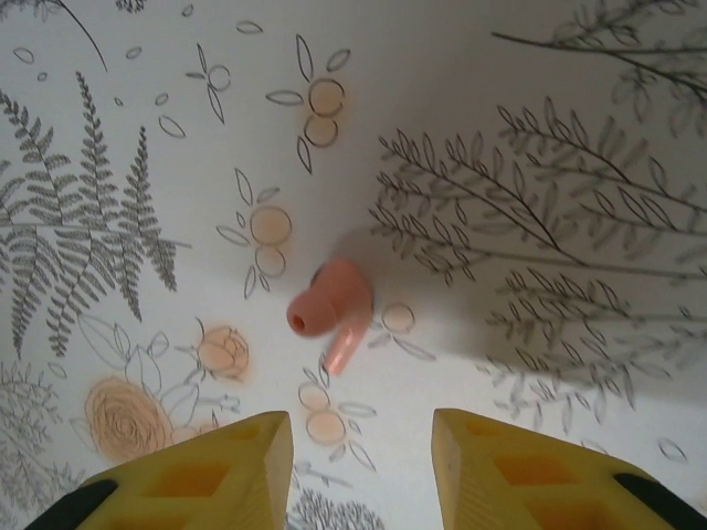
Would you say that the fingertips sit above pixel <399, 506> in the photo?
yes

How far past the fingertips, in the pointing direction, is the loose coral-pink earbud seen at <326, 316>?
~1.8 cm

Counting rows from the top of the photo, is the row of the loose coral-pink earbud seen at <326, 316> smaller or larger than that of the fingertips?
smaller

